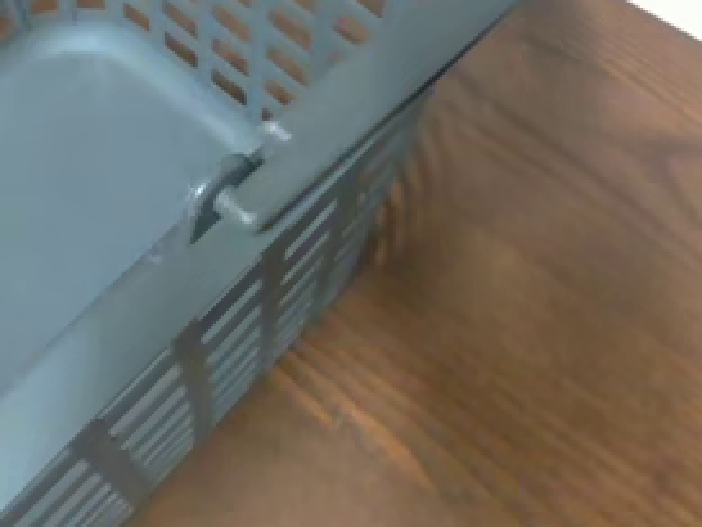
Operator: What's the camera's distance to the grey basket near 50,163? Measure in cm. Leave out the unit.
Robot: 45.1
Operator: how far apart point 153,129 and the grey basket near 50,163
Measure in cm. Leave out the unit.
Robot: 5.8
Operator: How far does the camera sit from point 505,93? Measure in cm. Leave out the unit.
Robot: 52.7
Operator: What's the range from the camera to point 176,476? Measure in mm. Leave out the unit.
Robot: 410
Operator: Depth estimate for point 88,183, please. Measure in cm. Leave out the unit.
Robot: 44.9
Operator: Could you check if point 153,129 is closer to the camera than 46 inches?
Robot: Yes.
